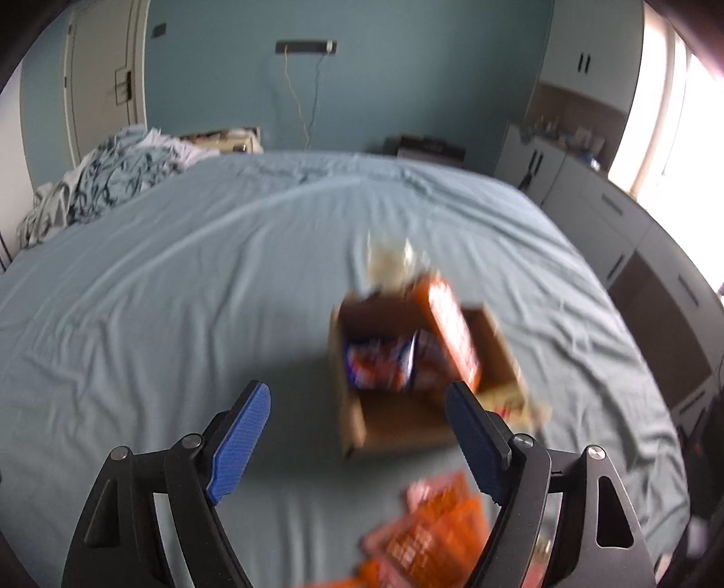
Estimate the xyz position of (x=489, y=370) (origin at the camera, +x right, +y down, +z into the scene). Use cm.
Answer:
(14.2, 6.7, 27.7)

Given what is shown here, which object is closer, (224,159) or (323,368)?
(323,368)

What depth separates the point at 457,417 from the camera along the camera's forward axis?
0.10 m

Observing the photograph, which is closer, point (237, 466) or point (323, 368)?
point (237, 466)

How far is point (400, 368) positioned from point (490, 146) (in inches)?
77.68

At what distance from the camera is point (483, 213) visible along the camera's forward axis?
2.124ft

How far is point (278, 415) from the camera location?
0.854 feet

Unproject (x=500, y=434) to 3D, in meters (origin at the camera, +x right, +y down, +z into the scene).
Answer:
(0.044, 0.040, 0.073)

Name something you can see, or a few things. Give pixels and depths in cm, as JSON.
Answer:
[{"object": "cardboard box", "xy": [407, 425], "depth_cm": 27.3}]

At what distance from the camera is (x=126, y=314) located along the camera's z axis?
297mm

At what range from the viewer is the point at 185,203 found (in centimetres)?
50.8

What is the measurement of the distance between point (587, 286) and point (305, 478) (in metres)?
0.70

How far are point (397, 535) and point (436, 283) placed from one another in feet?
0.82

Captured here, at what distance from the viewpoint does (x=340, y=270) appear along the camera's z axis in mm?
417

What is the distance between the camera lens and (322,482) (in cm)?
22.3

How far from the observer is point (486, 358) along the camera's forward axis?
0.28 m

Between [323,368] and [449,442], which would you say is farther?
[323,368]

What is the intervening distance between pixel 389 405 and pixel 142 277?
41.1 cm
